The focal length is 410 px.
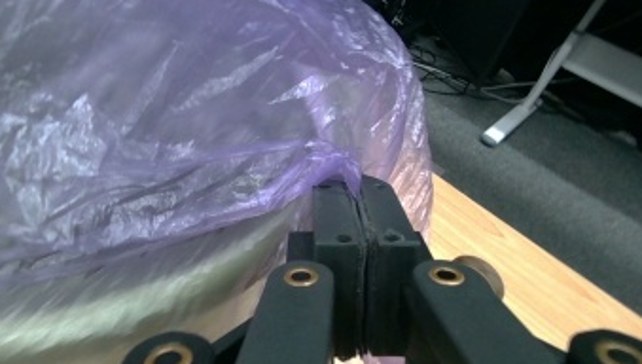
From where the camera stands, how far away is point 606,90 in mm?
1582

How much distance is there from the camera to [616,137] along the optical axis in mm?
1791

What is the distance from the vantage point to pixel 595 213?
1.450 metres

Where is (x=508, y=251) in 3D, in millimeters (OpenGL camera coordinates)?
(174, -64, -385)

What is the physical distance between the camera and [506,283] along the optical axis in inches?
14.19

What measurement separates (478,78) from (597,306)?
1.443 metres

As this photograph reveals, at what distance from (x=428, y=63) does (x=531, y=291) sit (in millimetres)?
1711

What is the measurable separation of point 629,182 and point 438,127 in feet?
2.518

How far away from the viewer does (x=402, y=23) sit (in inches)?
72.91

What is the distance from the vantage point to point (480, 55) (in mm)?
1631

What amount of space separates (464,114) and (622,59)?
1.898 ft

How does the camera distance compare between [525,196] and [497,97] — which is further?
[497,97]

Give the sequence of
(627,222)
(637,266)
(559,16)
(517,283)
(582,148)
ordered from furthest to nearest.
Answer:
(582,148), (559,16), (627,222), (637,266), (517,283)

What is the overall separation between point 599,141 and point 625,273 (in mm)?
698

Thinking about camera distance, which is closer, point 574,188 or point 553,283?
point 553,283

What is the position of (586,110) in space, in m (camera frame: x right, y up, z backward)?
(1.167, 0.314, -1.820)

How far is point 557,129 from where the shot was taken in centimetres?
175.8

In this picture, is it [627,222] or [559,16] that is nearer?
[627,222]

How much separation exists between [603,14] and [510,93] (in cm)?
43.9

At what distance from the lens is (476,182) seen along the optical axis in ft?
4.719

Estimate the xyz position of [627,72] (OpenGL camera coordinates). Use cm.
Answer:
(113.5, 40.4, -152.9)

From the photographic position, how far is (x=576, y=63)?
1.583m

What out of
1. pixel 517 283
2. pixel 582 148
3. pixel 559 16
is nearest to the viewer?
pixel 517 283
